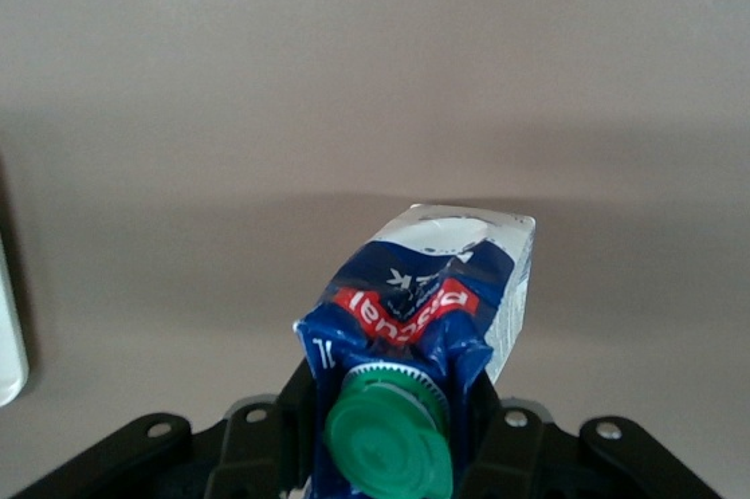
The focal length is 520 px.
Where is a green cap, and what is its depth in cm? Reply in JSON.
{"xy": [385, 425], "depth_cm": 11.9}
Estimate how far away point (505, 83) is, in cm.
33.8
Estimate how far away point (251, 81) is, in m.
0.336
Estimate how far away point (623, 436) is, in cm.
10.7
